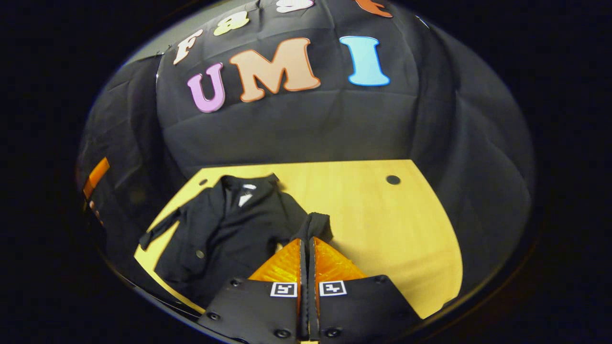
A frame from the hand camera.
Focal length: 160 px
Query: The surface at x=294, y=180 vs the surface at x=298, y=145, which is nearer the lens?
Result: the surface at x=294, y=180
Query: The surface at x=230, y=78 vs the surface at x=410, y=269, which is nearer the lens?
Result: the surface at x=410, y=269
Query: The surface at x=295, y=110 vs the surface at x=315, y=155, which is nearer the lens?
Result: the surface at x=295, y=110
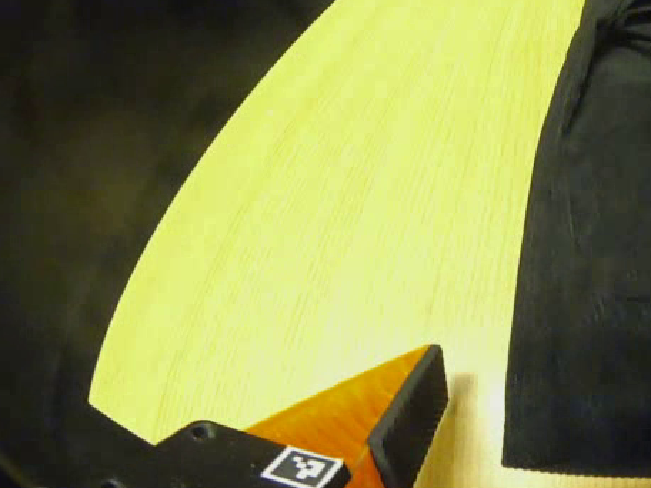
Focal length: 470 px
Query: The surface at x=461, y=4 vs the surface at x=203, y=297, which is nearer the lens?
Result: the surface at x=203, y=297
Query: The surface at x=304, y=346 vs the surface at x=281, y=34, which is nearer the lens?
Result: the surface at x=304, y=346
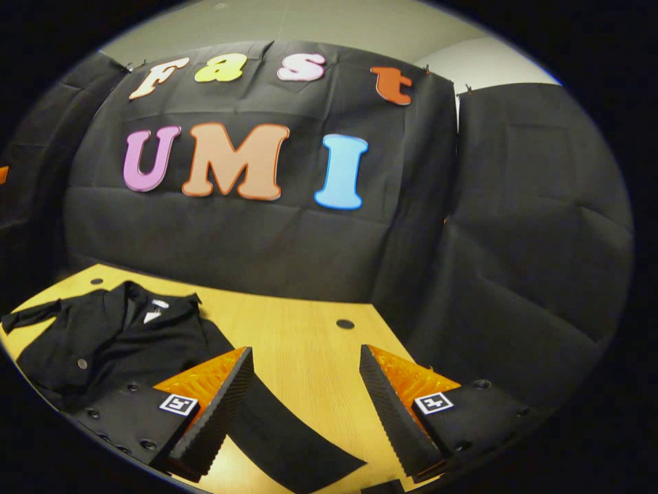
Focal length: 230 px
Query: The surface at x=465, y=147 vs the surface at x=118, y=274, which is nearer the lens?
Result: the surface at x=118, y=274
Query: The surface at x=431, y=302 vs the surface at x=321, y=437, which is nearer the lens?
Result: the surface at x=321, y=437
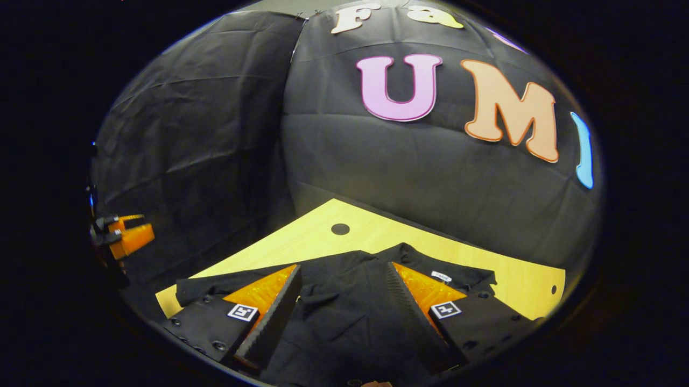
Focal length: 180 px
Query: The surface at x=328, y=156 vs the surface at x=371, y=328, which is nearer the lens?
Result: the surface at x=371, y=328
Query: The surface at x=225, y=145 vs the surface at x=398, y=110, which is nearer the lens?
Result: the surface at x=398, y=110
